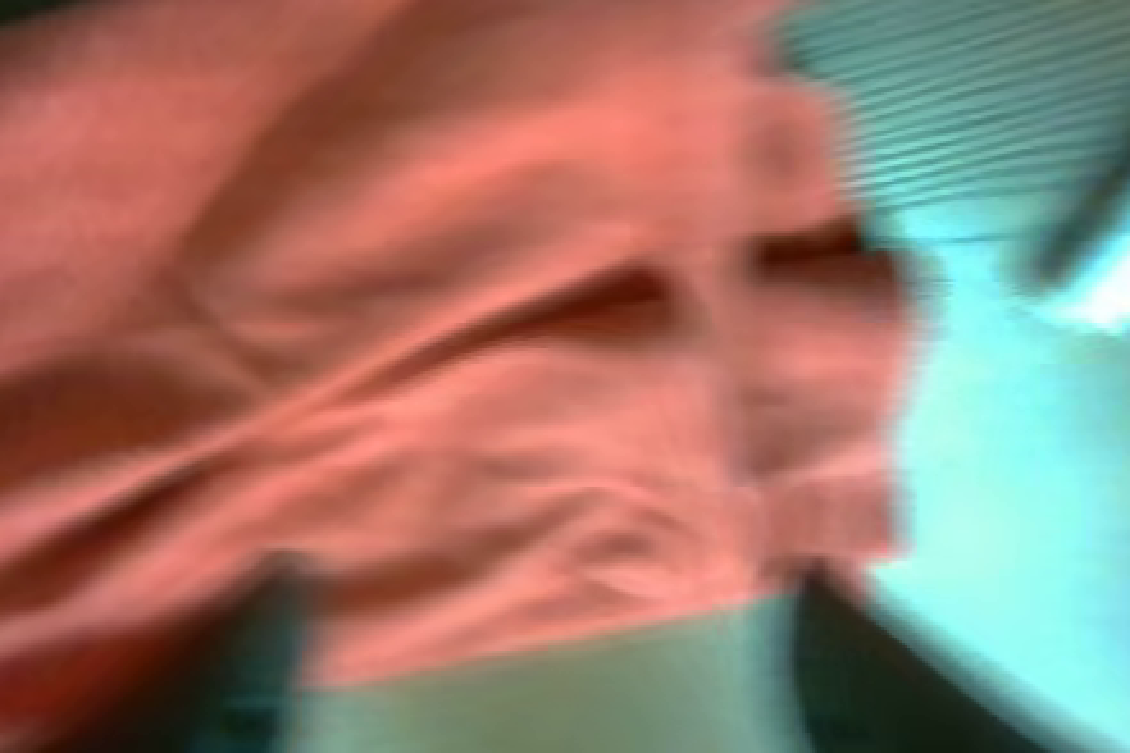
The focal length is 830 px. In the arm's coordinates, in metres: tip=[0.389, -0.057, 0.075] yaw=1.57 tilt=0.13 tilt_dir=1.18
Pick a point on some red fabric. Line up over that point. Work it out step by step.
Red fabric: pixel (324, 254)
Spot straight below the gripper: (493, 278)
Offset right in the picture ≈ -0.032 m
Offset up in the picture ≈ 0.006 m
Picture right, in the arm's axes = (cos(yaw), sin(yaw)) = (cos(1.57), sin(1.57)) = (0.001, 1.000)
Picture up, in the arm's axes = (-sin(yaw), cos(yaw)) = (-1.000, 0.001)
Move = offset right × picture right + offset up × picture up = -0.032 × (0.001, 1.000) + 0.006 × (-1.000, 0.001) = (-0.006, -0.032) m
Target = tip + move = (0.389, -0.057) + (-0.006, -0.032) = (0.383, -0.089) m
Distance to move = √((-0.006)² + (-0.032)²) = 0.033 m
Lined up already (within 0.02 m)? 0.033 ≥ 0.02, so no
